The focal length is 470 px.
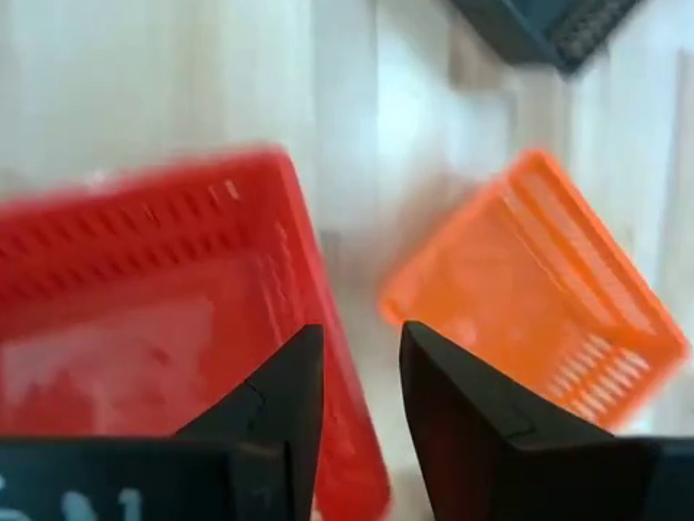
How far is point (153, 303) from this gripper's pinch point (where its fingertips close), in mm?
137

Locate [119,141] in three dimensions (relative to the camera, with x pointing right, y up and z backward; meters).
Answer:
(-0.113, 0.059, -0.227)

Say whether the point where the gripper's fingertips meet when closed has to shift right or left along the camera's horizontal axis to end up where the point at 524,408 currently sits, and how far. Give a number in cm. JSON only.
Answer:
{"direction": "right", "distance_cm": 2.0}

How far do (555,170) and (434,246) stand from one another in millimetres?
72

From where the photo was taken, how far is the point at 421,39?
0.887 feet

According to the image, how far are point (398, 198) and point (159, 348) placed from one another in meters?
0.154

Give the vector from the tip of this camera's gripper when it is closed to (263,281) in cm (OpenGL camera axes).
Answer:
(-4.3, 0.9, -10.8)

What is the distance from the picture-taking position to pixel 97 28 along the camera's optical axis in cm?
21.6

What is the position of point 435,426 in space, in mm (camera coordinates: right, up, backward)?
(15, -28, -82)

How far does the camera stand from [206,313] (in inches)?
8.44

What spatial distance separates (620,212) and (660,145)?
50 mm

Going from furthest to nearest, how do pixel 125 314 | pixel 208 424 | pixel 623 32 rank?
pixel 623 32
pixel 125 314
pixel 208 424

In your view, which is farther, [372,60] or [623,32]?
[623,32]

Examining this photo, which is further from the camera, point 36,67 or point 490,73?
point 490,73

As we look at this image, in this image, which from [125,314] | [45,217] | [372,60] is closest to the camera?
[45,217]

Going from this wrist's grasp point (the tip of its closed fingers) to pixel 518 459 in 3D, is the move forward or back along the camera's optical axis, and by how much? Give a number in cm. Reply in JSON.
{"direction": "back", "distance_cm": 5.4}

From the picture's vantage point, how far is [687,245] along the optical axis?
13.02 inches

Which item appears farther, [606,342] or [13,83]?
[606,342]

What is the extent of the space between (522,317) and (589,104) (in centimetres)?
13.8

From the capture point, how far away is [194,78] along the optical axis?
23.8 cm

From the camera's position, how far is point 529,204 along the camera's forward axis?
26.8cm

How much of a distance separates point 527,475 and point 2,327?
21.8cm

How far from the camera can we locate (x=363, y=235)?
27.7 cm

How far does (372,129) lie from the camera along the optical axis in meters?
0.270

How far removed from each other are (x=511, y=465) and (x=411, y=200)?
232mm

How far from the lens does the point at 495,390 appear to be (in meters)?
0.073

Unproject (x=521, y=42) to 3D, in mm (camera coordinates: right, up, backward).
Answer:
(89, 112, -248)
